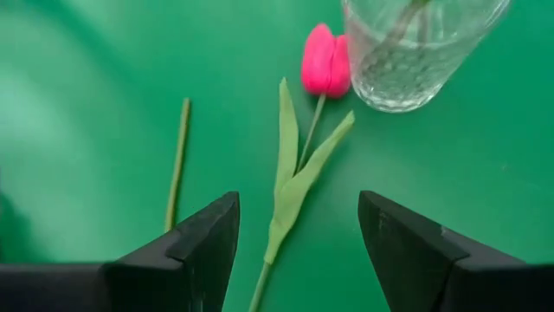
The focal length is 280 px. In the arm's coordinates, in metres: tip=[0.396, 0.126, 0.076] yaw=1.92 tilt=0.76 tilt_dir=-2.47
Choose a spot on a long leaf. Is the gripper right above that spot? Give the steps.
Long leaf: pixel (289, 198)
Spot straight below the gripper: (327, 224)
Error right in the picture ≈ -0.019 m
Error up in the picture ≈ 0.013 m
Picture right, in the arm's axes = (cos(yaw), sin(yaw)) = (cos(1.92), sin(1.92)) = (-0.342, 0.940)
Picture up, in the arm's axes = (-sin(yaw), cos(yaw)) = (-0.940, -0.342)
Move = error right · picture right + error up · picture up = -0.019 · (-0.342, 0.940) + 0.013 · (-0.940, -0.342) = (-0.006, -0.022) m
New position = tip + move = (0.396, 0.126) + (-0.006, -0.022) = (0.390, 0.104) m
Distance to move = √((-0.006)² + (-0.022)²) = 0.023 m
Lined up (within 0.02 m)? 0.023 ≥ 0.02, so no
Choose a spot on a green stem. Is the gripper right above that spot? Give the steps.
Green stem: pixel (262, 280)
Spot straight below the gripper: (327, 224)
Error right in the picture ≈ -0.042 m
Error up in the picture ≈ -0.034 m
Picture right, in the arm's axes = (cos(yaw), sin(yaw)) = (cos(1.92), sin(1.92)) = (-0.342, 0.940)
Picture up, in the arm's axes = (-sin(yaw), cos(yaw)) = (-0.940, -0.342)
Move = error right · picture right + error up · picture up = -0.042 · (-0.342, 0.940) + (-0.034) · (-0.940, -0.342) = (0.046, -0.028) m
New position = tip + move = (0.396, 0.126) + (0.046, -0.028) = (0.442, 0.098) m
Distance to move = √(0.046² + (-0.028)²) = 0.054 m
Lined up (within 0.02 m)? 0.054 ≥ 0.02, so no
